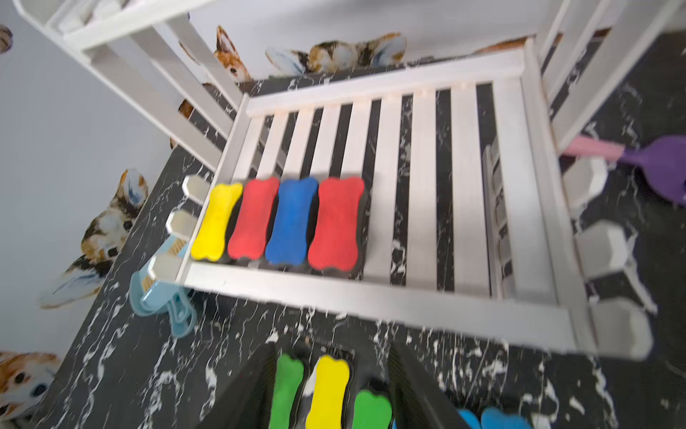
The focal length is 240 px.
distance left right from fingers to the yellow eraser at 208,247?
A. left: 11.1 cm
B. right: 11.1 cm
Answer:
A
distance left right from fingers to the blue eraser at 287,246?
A. left: 3.7 cm
B. right: 3.7 cm
Answer:
A
distance left right from fingers to the red eraser at 248,237?
A. left: 7.2 cm
B. right: 7.2 cm
Answer:
A
how far till the fingertips are even with the blue eraser at 287,246
A. 17.9 cm
B. 33.8 cm
C. 9.5 cm
Answer:
C
Does the TCP fall short of the red eraser at 248,237 after 5 cm along its heading?
A. Yes
B. No
Answer:
A
